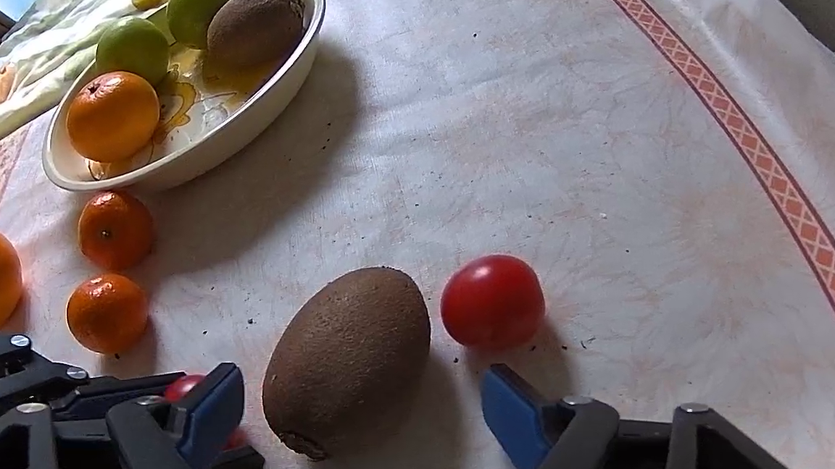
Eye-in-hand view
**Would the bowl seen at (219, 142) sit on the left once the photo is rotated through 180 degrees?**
No

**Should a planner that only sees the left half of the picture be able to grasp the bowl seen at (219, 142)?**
Yes

